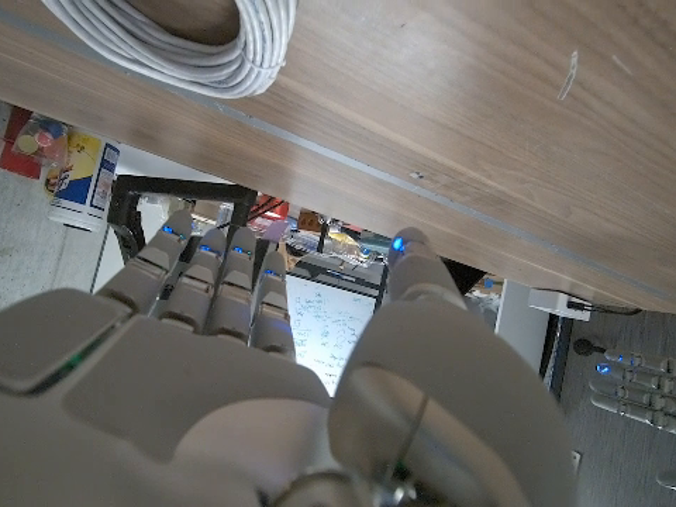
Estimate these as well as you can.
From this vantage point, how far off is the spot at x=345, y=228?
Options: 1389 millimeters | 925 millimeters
925 millimeters

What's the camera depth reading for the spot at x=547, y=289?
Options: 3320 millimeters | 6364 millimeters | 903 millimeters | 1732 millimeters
903 millimeters

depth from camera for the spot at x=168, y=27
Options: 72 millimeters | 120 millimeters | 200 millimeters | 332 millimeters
200 millimeters

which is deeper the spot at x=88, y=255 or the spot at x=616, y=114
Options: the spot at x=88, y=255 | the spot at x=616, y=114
the spot at x=88, y=255

